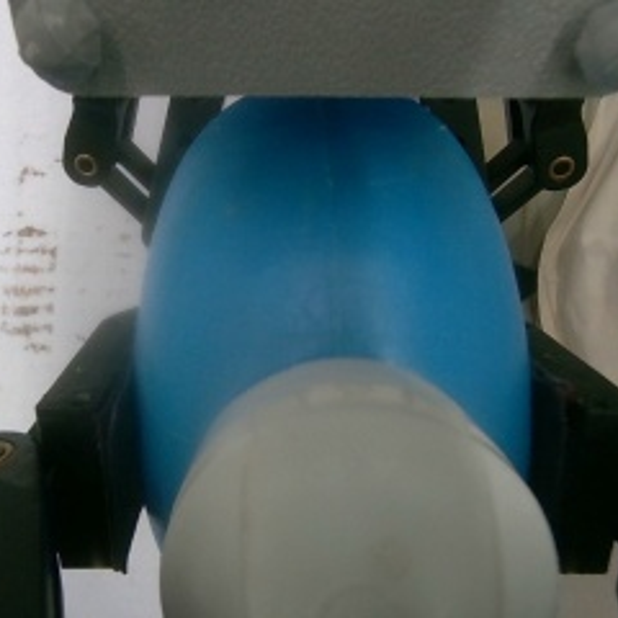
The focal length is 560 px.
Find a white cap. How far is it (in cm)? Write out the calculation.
Pixel: (359, 511)
Opposite edges: (181, 489), (526, 489)
Span in pixels = 526 − 181 = 345 px
Actual span ≈ 3.6 cm
Distance from the camera = focal length × actual span / span in pixels = 560 × 3.6 / 345 = 5.8 cm
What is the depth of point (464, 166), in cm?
8.6
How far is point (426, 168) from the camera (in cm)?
8.1
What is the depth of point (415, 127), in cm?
8.3
